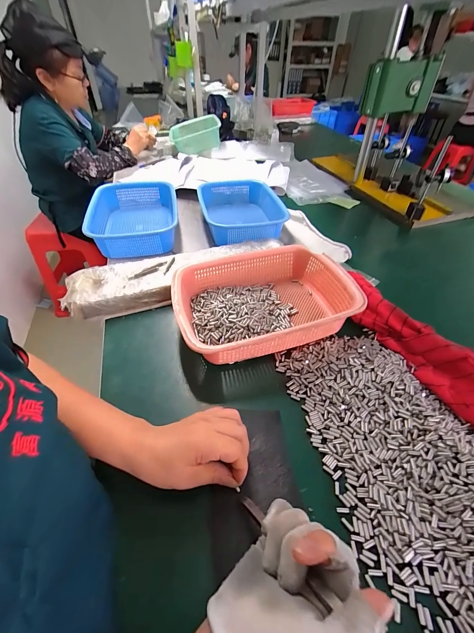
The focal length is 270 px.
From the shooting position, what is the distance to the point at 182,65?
1225 mm

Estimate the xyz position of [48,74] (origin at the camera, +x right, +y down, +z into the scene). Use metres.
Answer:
(-0.603, -0.774, 0.861)

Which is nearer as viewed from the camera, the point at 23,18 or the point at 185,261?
the point at 185,261

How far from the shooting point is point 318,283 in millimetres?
527

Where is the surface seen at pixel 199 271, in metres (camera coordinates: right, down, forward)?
(-0.071, -0.085, 0.507)

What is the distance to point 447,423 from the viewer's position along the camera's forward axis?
341mm

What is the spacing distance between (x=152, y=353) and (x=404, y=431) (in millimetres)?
375

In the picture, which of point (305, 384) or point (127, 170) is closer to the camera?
point (305, 384)

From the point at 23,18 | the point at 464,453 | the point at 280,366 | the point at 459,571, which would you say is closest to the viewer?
the point at 459,571

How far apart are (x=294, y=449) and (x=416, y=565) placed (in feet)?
0.49

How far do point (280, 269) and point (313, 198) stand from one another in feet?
1.37

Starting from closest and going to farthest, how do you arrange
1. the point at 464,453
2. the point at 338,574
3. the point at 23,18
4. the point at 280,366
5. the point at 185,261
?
the point at 338,574 → the point at 464,453 → the point at 280,366 → the point at 185,261 → the point at 23,18

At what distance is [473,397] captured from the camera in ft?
1.19

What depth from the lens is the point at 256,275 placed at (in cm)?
55.4

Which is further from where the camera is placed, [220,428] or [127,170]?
[127,170]

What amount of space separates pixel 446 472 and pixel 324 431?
134 millimetres

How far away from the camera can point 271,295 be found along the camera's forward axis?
21.16 inches

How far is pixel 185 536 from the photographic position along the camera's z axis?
27.7 cm

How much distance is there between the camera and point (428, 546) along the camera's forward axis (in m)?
0.27

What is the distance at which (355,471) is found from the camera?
0.32 meters

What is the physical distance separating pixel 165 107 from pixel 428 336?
1.77m

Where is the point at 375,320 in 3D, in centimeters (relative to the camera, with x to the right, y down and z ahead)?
(24.3, 0.7, 47.3)

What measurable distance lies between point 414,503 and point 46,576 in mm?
336
